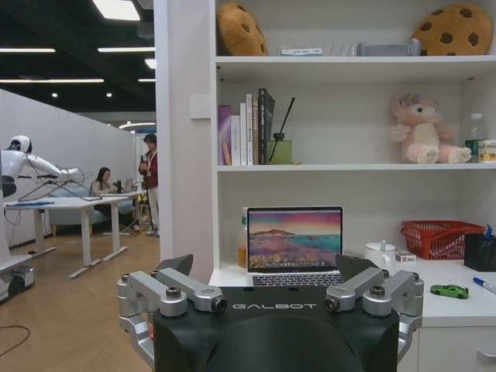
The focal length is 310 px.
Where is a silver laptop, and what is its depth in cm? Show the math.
Location: (295, 242)
Edges: (247, 247), (342, 246)
Size in the image = sqrt((342 - 247)^2 + (247 - 246)^2) = 95 px
Actual size: about 29.8 cm
Distance from the camera = focal length * actual size / size in the image = 310 * 29.8 / 95 = 97.2 cm
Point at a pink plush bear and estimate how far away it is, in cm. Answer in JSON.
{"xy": [421, 132], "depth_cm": 111.6}
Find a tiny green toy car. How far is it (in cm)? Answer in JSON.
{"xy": [450, 291], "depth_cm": 78.1}
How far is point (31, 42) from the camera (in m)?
5.423
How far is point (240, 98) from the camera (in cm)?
120.9
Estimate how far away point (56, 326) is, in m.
2.126
